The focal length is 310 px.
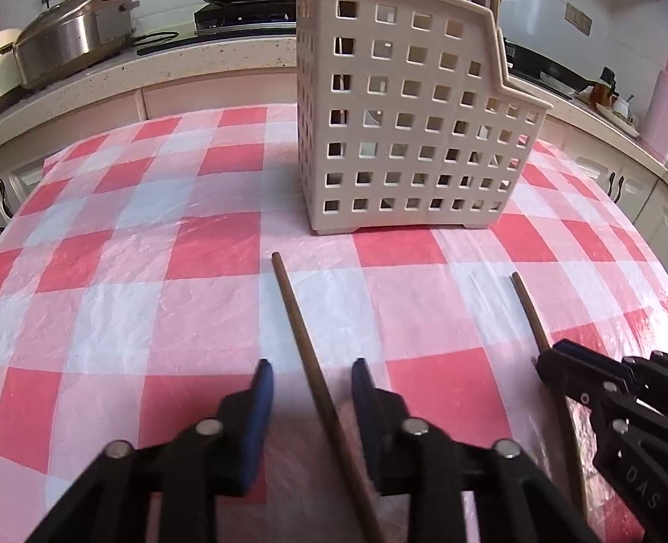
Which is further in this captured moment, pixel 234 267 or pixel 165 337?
pixel 234 267

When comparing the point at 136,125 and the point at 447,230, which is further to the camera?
the point at 136,125

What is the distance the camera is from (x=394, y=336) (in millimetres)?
147

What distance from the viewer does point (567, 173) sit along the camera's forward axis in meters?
0.349

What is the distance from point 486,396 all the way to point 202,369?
134 millimetres

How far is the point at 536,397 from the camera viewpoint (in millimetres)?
127

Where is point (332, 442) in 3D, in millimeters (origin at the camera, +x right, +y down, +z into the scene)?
(0, 68, 110)

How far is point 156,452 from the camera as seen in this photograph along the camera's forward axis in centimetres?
6.5

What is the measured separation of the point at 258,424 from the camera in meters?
0.081

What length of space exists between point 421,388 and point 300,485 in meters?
0.067

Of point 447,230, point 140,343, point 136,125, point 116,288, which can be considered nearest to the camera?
point 140,343

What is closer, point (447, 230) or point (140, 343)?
point (140, 343)

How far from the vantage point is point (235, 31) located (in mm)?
379

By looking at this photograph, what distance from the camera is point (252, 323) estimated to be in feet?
0.475

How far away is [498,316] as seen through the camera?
16.0cm

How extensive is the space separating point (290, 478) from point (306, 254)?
0.391ft

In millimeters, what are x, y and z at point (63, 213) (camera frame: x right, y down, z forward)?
(-243, -59, 199)

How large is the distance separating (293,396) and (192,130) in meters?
0.320

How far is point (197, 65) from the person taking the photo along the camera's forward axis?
288 mm

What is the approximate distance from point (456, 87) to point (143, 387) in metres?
0.208

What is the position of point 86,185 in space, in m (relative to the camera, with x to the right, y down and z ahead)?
(-0.244, -0.092, 0.229)

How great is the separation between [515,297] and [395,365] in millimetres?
97

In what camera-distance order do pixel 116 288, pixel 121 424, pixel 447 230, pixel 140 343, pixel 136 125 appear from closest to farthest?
pixel 121 424, pixel 140 343, pixel 116 288, pixel 447 230, pixel 136 125
